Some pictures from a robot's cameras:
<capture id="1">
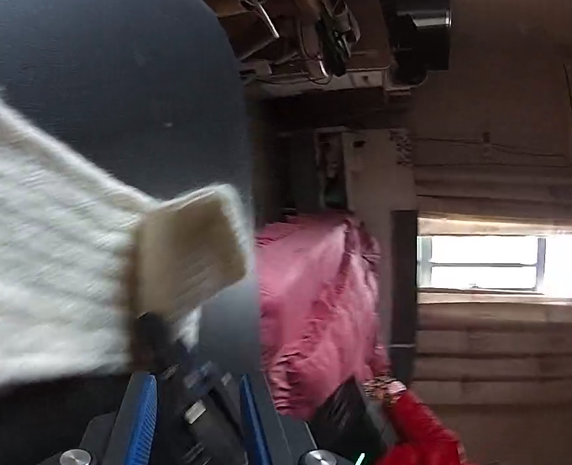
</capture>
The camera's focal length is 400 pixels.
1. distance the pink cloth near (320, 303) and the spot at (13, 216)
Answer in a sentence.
They're about 1.20 metres apart.
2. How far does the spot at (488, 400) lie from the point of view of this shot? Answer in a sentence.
The camera is 2.89 metres from the spot at (488, 400).
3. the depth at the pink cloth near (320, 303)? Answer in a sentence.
It's roughly 1.32 metres from the lens.
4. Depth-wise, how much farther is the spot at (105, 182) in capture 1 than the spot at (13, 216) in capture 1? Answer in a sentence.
Depth difference is 0.07 metres.
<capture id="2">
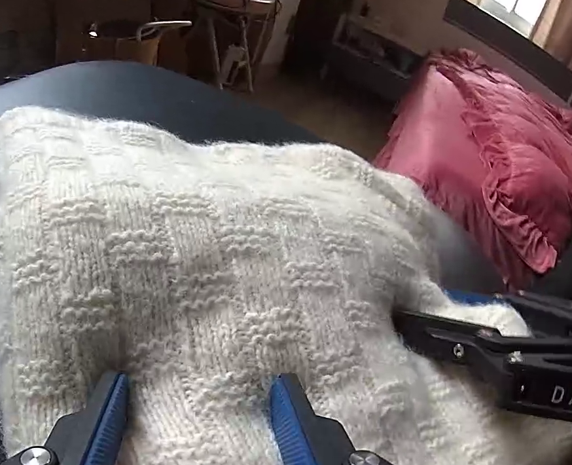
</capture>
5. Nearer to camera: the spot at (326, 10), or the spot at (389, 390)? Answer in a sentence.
That would be the spot at (389, 390).
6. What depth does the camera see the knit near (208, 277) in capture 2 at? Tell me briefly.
Looks like 0.14 metres.
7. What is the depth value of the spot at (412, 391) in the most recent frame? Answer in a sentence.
That's 0.16 metres.
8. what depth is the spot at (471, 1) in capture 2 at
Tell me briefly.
Looks like 2.11 metres.
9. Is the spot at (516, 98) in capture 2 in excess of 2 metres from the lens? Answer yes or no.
no
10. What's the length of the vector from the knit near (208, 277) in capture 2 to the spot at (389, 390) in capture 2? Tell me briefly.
0.09 metres or so.
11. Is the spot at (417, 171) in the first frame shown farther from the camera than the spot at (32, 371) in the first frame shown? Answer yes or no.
yes
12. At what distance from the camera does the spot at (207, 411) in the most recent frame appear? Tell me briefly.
Maybe 0.11 metres.
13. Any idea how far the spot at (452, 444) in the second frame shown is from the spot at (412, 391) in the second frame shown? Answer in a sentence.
It's about 0.03 metres.
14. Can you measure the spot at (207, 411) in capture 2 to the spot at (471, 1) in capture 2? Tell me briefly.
Best guess: 2.84 metres.
